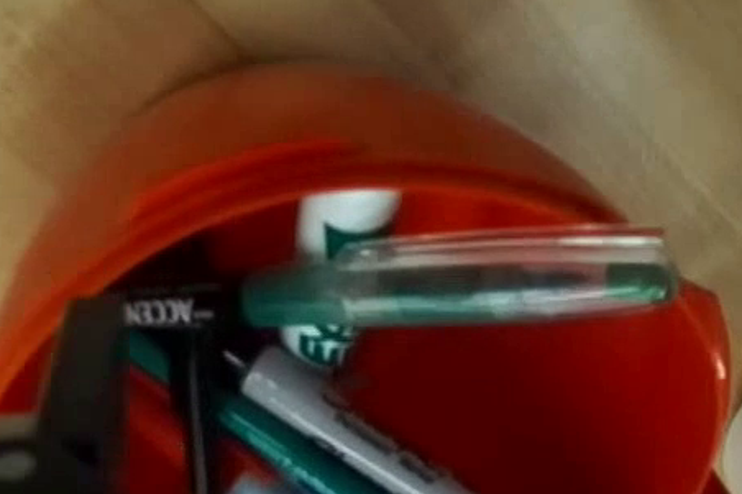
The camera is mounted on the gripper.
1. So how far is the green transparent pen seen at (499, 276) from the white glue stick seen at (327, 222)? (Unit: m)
0.034 metres
